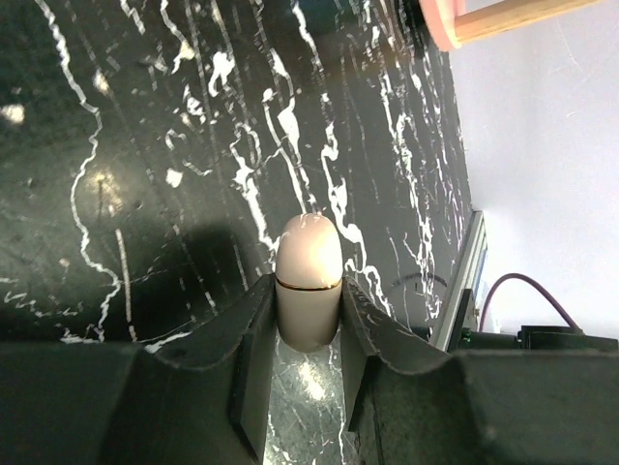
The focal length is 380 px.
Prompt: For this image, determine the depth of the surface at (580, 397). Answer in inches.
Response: ~1.2 in

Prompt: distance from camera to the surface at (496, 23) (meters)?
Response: ~0.400 m

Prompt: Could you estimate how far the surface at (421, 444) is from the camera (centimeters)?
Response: ~4.7 cm

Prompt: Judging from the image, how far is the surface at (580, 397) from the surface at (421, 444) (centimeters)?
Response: ~2.2 cm

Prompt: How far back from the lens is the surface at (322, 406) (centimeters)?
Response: ~20.9 cm

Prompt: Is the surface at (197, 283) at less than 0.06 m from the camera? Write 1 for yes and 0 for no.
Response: 0

